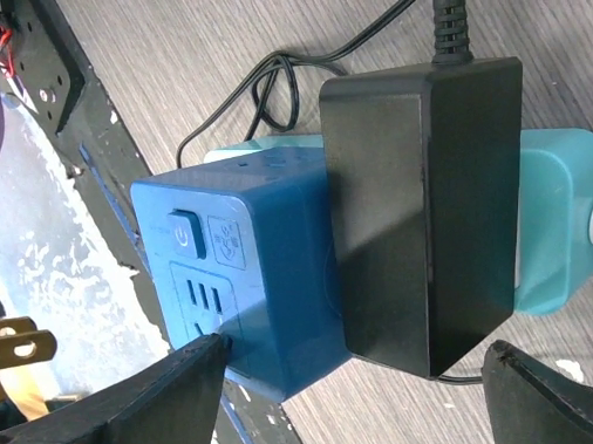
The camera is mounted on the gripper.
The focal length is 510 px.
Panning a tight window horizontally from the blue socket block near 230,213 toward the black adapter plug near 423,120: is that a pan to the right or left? Right
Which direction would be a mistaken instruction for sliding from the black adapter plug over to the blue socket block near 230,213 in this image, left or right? Right
